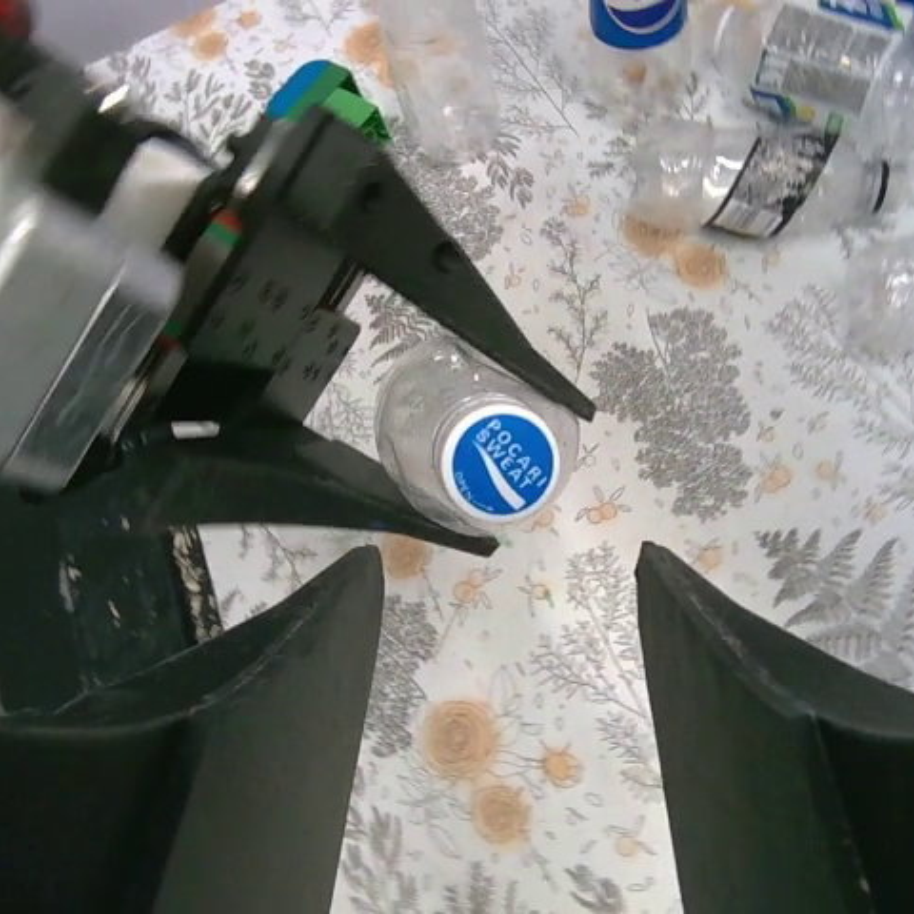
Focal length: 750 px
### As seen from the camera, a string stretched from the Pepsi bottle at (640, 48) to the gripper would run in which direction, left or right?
Left.

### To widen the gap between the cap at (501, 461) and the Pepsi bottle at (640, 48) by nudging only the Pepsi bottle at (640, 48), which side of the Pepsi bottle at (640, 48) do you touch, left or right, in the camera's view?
Left.

